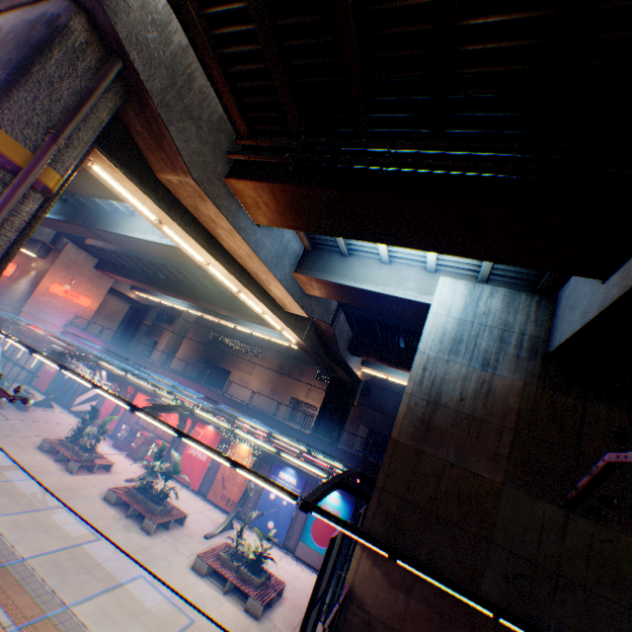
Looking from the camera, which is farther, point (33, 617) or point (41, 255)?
point (41, 255)

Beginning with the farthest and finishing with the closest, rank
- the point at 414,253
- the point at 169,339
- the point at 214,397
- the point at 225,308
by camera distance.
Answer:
the point at 169,339, the point at 225,308, the point at 214,397, the point at 414,253

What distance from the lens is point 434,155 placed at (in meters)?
7.16

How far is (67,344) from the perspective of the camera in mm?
18516

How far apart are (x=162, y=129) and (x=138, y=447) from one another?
25846 millimetres

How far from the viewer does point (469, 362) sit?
10273 millimetres

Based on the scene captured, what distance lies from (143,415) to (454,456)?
1049 cm

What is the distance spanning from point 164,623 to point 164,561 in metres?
3.66

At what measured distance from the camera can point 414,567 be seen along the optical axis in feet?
23.9

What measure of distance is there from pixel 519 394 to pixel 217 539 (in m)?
18.3

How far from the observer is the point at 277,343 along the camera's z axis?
5003 cm

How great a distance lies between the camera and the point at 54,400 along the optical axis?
1228 inches

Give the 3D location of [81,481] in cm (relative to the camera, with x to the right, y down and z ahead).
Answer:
(-1381, 974, 1861)

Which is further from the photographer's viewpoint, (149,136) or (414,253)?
(414,253)

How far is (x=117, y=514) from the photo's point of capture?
16.8 m

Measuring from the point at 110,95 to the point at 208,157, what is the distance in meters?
2.37

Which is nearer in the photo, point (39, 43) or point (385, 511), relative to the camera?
point (39, 43)

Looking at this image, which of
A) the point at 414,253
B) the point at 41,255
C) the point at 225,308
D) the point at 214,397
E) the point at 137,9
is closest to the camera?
the point at 137,9

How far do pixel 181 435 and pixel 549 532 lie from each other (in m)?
10.8

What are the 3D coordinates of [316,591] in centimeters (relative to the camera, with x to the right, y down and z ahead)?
(1, 835, 959)

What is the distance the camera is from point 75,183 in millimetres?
13914

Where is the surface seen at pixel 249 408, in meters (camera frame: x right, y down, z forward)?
(-5.25, 7.27, 24.89)

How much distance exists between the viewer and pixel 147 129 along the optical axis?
7488 mm
